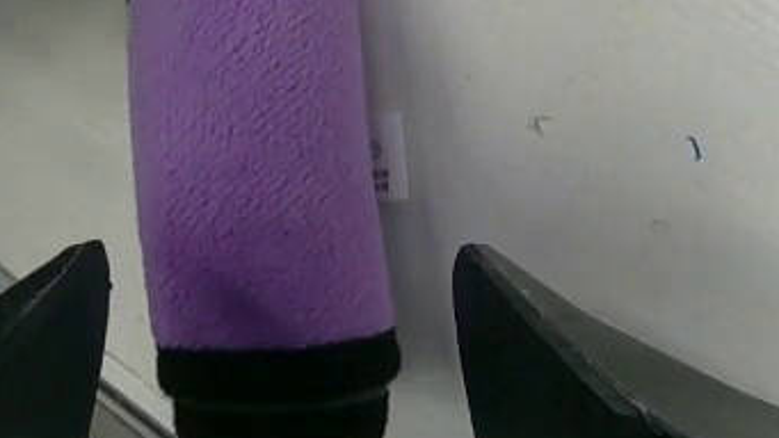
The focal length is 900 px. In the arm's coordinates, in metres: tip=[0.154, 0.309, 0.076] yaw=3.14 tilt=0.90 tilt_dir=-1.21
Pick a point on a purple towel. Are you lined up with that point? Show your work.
Purple towel: at (252, 144)
Where the gripper would land if it went straight down: (337, 243)
Offset right in the image ≈ -0.015 m
Offset up in the image ≈ 0.019 m
Image right, in the arm's axes = (cos(yaw), sin(yaw)) = (cos(3.14), sin(3.14)) = (-1.000, 0.002)
Image up, in the arm's axes = (-sin(yaw), cos(yaw)) = (-0.002, -1.000)
Move = offset right × image right + offset up × image up = -0.015 × (-1.000, 0.002) + 0.019 × (-0.002, -1.000) = (0.015, -0.019) m
Target = tip + move = (0.154, 0.309) + (0.015, -0.019) = (0.169, 0.290) m
Length of the move = √(0.015² + (-0.019)²) = 0.024 m
Lined up (within 0.02 m)? 0.024 ≥ 0.02, so no
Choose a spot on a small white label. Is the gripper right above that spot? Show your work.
Small white label: at (389, 144)
Where the gripper would land if it went straight down: (337, 243)
Offset right in the image ≈ -0.002 m
Offset up in the image ≈ 0.017 m
Image right, in the arm's axes = (cos(yaw), sin(yaw)) = (cos(3.14), sin(3.14)) = (-1.000, 0.002)
Image up, in the arm's axes = (-sin(yaw), cos(yaw)) = (-0.002, -1.000)
Move = offset right × image right + offset up × image up = -0.002 × (-1.000, 0.002) + 0.017 × (-0.002, -1.000) = (0.002, -0.017) m
Target = tip + move = (0.154, 0.309) + (0.002, -0.017) = (0.156, 0.292) m
Length of the move = √(0.002² + (-0.017)²) = 0.017 m
Lined up (within 0.02 m)? 0.017 < 0.02, so yes
